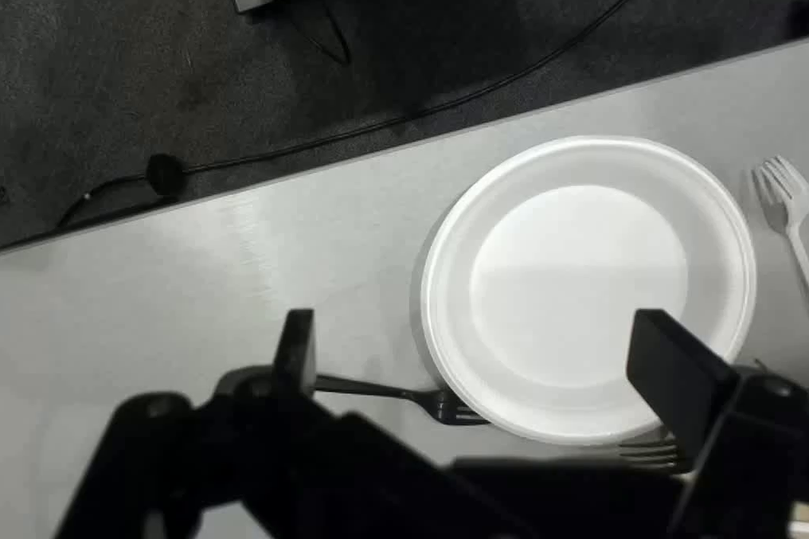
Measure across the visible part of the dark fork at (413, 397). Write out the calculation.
Actual span: about 12.2 cm
Opposite edges: (326, 375), (477, 414)
Apparent span = sqrt((477 - 326)^2 + (414 - 375)^2) = 156 px
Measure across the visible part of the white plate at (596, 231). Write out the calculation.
Actual span: about 22.6 cm
Opposite edges: (459, 394), (714, 177)
Apparent span = sqrt((714 - 459)^2 + (394 - 177)^2) = 335 px
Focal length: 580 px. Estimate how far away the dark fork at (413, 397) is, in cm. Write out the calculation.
Depth = focal length * actual span / apparent span = 580 * 12.2 / 156 = 45.4 cm
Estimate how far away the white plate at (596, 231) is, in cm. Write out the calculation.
Depth = focal length * actual span / apparent span = 580 * 22.6 / 335 = 39.1 cm
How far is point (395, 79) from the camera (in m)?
1.173
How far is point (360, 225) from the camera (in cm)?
42.8
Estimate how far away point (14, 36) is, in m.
1.169
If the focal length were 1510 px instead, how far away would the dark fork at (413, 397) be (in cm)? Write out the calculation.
Depth = focal length * actual span / apparent span = 1510 * 12.2 / 156 = 118.1 cm
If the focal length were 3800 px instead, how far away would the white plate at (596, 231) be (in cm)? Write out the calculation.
Depth = focal length * actual span / apparent span = 3800 * 22.6 / 335 = 256.4 cm
